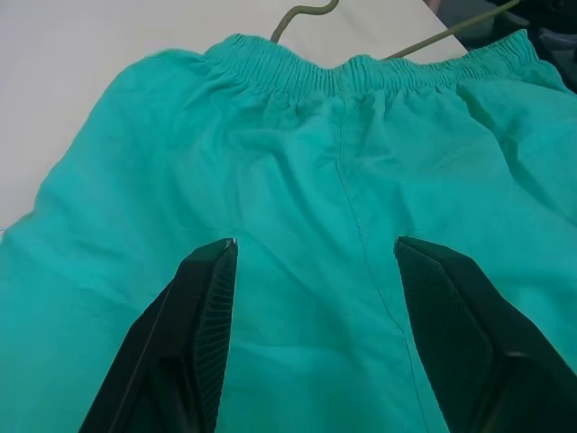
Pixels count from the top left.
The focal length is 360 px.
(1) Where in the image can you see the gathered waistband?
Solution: column 298, row 72
